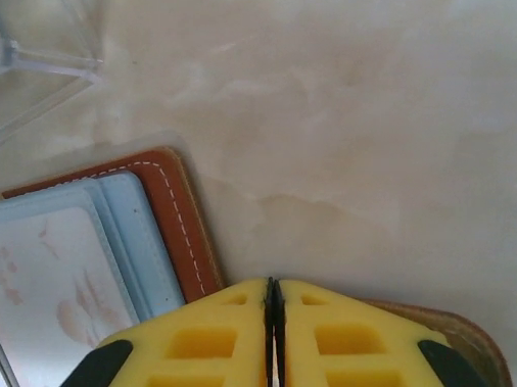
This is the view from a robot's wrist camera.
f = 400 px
Work out how far the blossom-printed card at (48,287) is from the camera's viewpoint. (Unit: inches)
4 inches
Right or left: which way to slide the gripper toward the blossom-printed card at (48,287)?
left
